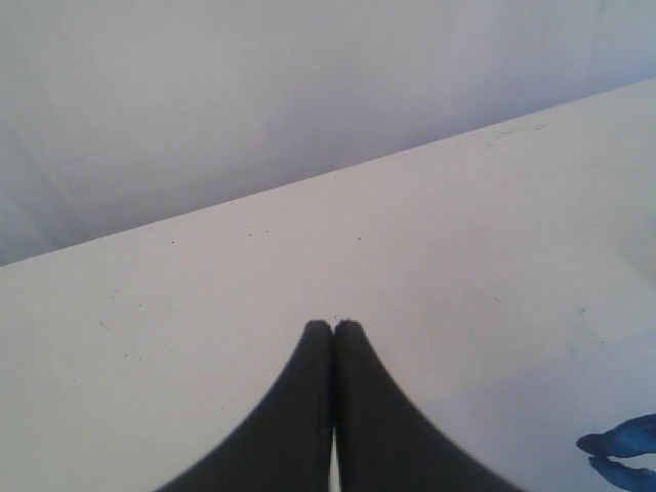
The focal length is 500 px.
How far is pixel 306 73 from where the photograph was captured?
642mm

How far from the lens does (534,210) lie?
57.8cm

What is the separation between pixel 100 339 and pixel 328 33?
433 mm

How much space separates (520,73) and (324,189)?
1.108 ft

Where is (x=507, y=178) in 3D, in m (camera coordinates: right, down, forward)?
(0.227, -0.055, 0.632)

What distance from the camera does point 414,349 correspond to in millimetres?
460

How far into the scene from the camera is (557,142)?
0.68m

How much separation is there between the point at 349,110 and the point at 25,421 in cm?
51.4

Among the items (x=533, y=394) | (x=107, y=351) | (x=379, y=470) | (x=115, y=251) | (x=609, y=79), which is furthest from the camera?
(x=609, y=79)

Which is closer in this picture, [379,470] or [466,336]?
[379,470]

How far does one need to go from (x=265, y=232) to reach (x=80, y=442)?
291 mm

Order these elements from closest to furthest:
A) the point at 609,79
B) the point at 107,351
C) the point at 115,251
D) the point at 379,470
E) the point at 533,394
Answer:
the point at 379,470, the point at 533,394, the point at 107,351, the point at 115,251, the point at 609,79

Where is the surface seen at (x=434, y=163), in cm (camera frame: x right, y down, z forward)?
(14.6, -8.1, 68.4)

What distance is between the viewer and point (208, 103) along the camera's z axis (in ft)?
2.07

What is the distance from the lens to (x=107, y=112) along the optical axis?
602 mm

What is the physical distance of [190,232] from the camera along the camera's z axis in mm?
651

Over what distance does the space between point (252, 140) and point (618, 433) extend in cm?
52.0

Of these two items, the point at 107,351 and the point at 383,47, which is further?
the point at 383,47

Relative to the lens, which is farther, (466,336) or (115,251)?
(115,251)

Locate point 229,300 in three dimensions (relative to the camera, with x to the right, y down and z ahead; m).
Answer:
(-0.105, 0.084, 0.544)

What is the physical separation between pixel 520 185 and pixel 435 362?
0.28 metres

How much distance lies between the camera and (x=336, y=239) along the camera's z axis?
1.947 ft

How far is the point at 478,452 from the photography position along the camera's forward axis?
0.38 meters
